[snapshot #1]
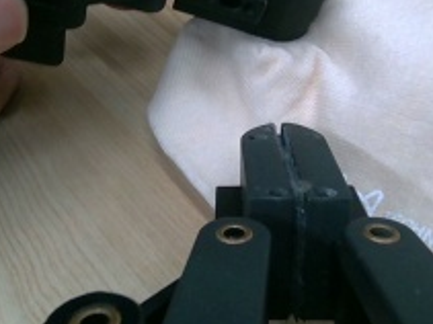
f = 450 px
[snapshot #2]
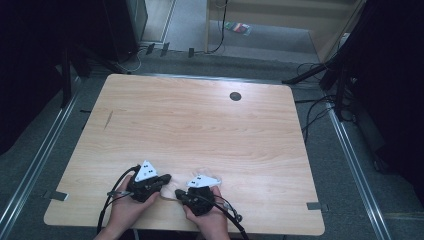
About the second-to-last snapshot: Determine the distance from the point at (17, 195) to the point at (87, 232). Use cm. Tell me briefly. It comes to 3.5 centimetres.
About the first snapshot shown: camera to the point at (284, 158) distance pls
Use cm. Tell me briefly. About 8.8 centimetres.
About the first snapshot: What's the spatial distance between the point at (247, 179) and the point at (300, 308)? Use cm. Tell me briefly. Around 2.4 centimetres, point to point.
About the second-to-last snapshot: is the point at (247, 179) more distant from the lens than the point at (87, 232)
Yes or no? no
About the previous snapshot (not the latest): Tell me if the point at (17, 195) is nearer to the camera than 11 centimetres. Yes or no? no
